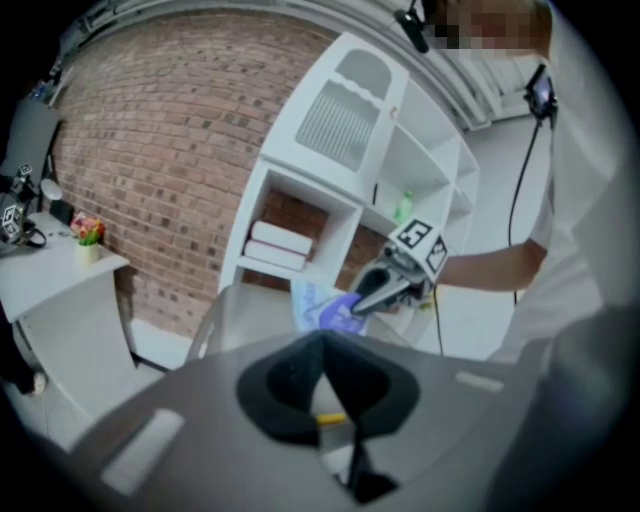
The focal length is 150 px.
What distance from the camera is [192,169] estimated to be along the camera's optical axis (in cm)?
47.3

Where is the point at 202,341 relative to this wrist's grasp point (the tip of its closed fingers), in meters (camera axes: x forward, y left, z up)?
(0.027, 0.150, -0.048)

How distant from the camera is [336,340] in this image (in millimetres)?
91

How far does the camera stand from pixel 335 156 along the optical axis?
33.7cm

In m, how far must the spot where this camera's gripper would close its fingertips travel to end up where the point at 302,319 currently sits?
0.10

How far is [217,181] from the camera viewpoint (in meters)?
0.52

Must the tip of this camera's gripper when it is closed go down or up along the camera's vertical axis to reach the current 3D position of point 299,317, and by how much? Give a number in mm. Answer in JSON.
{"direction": "down", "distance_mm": 31}

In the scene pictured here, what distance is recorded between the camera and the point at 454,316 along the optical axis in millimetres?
703

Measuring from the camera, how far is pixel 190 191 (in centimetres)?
49.4

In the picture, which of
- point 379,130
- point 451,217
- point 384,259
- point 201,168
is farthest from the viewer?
point 451,217

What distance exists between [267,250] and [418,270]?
35.0cm

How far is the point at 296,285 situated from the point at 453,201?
2.999 ft

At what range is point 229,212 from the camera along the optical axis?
1.866ft

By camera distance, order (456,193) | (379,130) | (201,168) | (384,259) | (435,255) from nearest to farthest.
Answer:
(435,255)
(384,259)
(379,130)
(201,168)
(456,193)

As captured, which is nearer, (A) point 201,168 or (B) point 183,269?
(A) point 201,168

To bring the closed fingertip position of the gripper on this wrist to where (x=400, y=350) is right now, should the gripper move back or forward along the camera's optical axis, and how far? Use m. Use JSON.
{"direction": "back", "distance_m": 0.044}

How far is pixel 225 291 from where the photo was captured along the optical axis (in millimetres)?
240

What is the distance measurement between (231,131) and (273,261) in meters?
0.62

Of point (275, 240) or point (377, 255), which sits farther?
point (377, 255)

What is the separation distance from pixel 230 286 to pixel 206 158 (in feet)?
2.02

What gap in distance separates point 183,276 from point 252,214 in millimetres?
561

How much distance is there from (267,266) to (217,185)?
0.47 m

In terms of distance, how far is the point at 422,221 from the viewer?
0.22 m

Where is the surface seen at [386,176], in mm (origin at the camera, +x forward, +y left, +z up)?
(659, -322, 396)

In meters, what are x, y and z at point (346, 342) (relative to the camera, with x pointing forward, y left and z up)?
(0.085, -0.016, -0.053)

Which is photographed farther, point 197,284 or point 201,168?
point 197,284

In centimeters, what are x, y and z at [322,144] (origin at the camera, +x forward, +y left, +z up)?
(32.2, -0.3, 27.8)
